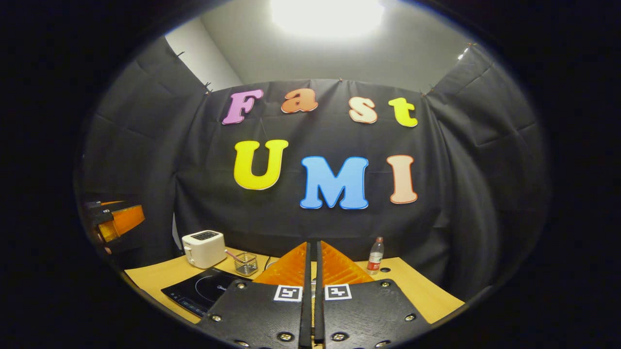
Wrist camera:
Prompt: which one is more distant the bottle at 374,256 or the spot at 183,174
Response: The spot at 183,174.

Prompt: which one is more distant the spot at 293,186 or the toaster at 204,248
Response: The spot at 293,186.

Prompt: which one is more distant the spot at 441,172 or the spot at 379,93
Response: The spot at 379,93.

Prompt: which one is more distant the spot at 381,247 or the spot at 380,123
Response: The spot at 380,123.

